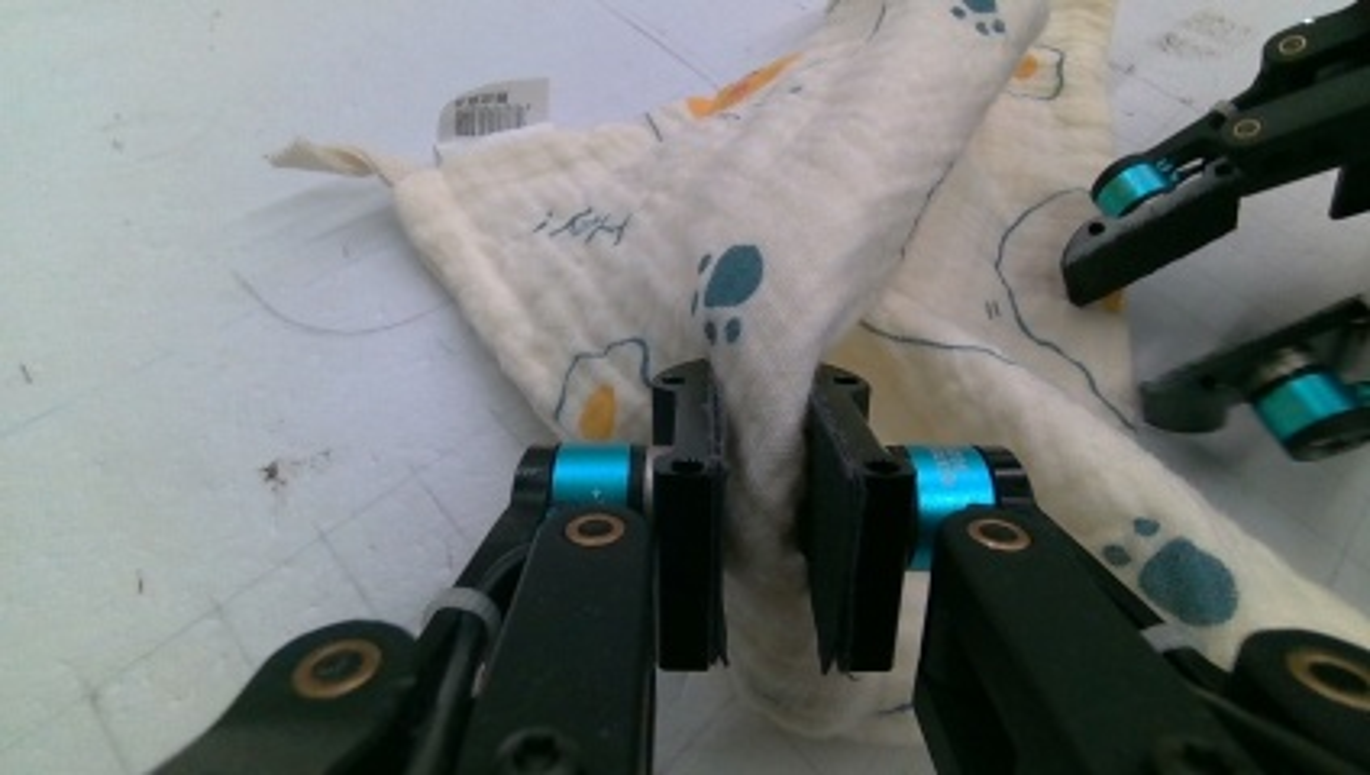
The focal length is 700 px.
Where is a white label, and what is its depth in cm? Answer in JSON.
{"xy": [492, 111], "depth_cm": 20.0}
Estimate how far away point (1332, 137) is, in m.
0.152
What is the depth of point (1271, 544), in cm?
15.3
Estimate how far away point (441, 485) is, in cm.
13.9
